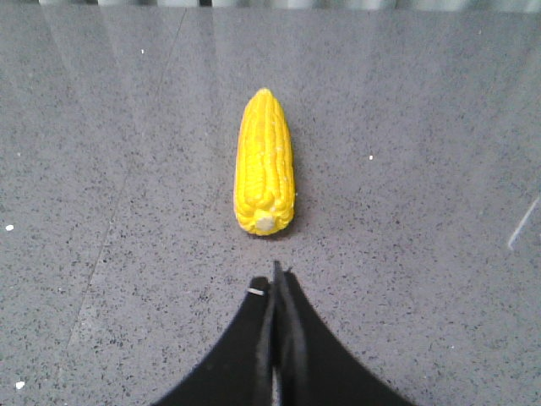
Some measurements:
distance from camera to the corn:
11.8 inches.
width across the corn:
1.7 inches.
